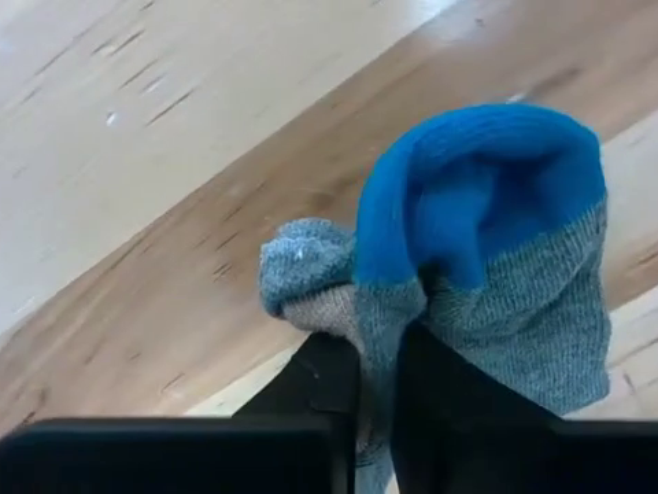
Question: Next, the distance between pixel <54, 91> and pixel <58, 386>.
A. 6.4 cm
B. 44.0 cm
C. 23.1 cm
D. 12.2 cm
Answer: A. 6.4 cm

Question: Work out how far pixel <494, 395> is from the camera's viewpoint.
A. 2.5 cm
B. 4.0 cm
C. 1.6 cm
D. 6.2 cm
Answer: D. 6.2 cm

Question: What is the true 3D distance from pixel <494, 91> to pixel <494, 395>?
A. 5.1 cm
B. 24.0 cm
C. 52.2 cm
D. 11.0 cm
Answer: A. 5.1 cm

Question: Compute the norm of the vector from pixel <340, 210> to pixel <368, 312>.
Answer: 2.0 cm

